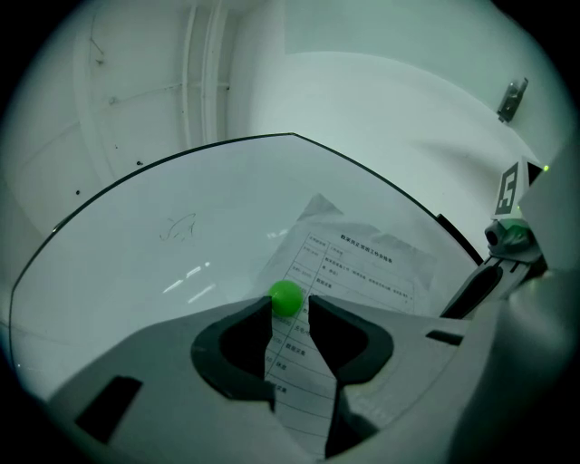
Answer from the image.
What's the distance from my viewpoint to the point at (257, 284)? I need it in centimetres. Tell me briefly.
Roughly 11.8 centimetres.

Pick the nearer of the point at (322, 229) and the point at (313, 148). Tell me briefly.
The point at (322, 229) is nearer.

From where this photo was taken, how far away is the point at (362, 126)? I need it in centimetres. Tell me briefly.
About 67.0 centimetres from the camera.

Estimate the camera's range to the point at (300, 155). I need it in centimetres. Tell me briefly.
The camera is 33.2 centimetres from the point at (300, 155).

